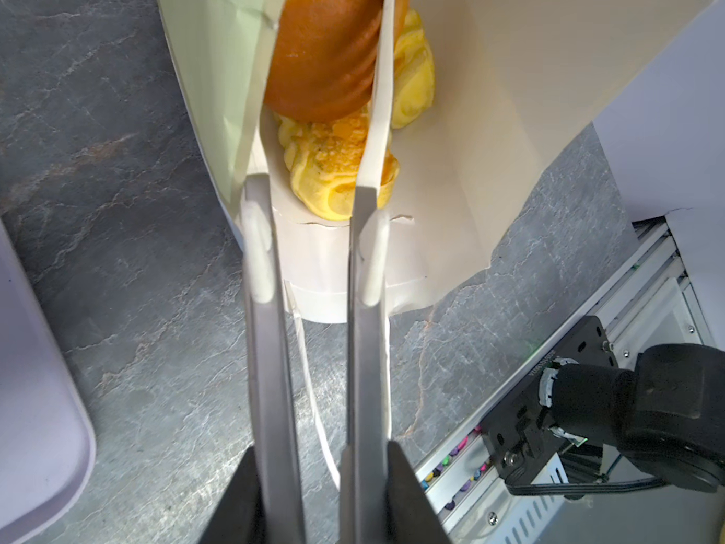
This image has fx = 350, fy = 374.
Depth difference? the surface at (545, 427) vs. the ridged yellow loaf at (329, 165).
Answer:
That's about 7.4 in.
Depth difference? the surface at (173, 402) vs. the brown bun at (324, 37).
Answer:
That's about 2.8 in.
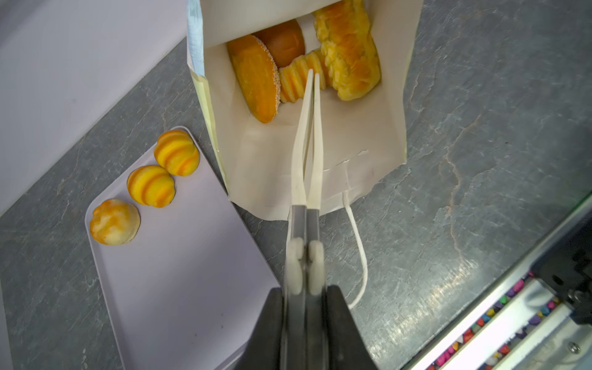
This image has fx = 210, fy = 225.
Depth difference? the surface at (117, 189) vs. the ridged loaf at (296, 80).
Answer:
That's about 4.4 in.
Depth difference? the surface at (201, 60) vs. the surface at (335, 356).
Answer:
That's about 3.0 in.
